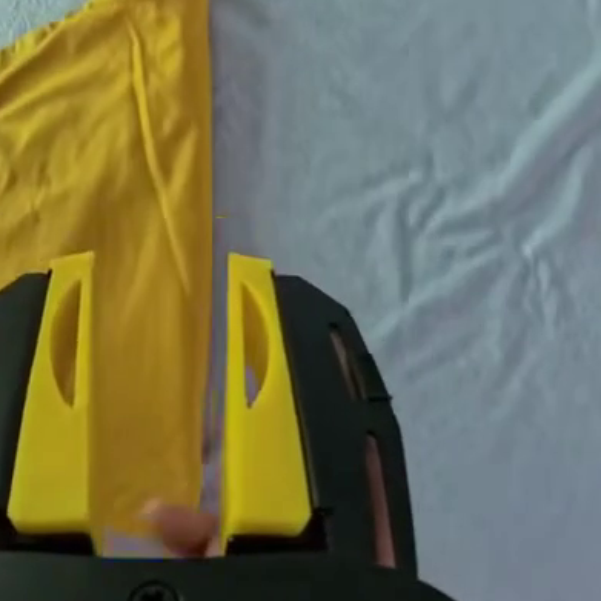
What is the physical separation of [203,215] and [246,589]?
9.77 inches

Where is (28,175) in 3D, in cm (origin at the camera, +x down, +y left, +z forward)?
(-10.4, 21.7, 29.0)

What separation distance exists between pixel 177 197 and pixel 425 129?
6.72 inches

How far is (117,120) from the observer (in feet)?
0.93

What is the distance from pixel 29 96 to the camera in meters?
0.31

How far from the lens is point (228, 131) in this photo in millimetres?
290

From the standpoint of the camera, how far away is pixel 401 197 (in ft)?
0.88

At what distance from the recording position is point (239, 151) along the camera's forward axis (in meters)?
0.29

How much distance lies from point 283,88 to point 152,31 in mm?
115

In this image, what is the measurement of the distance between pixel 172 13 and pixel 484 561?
43.6 centimetres

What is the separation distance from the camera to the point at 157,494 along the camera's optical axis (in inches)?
9.67

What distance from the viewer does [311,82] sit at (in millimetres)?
286

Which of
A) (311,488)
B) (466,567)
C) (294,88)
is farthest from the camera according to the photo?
(294,88)

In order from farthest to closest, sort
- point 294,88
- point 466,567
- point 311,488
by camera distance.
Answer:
point 294,88 → point 466,567 → point 311,488

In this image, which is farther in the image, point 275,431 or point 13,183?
point 13,183

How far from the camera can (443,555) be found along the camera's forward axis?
239 millimetres

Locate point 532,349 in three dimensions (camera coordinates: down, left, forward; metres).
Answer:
(0.030, -0.142, 0.248)

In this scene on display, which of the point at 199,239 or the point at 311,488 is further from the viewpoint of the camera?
the point at 199,239

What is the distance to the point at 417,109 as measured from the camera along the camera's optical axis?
274mm

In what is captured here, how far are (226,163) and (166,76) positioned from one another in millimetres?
81

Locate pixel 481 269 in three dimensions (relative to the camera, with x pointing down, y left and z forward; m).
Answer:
(-0.017, -0.111, 0.257)

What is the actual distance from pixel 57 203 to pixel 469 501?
0.35 metres
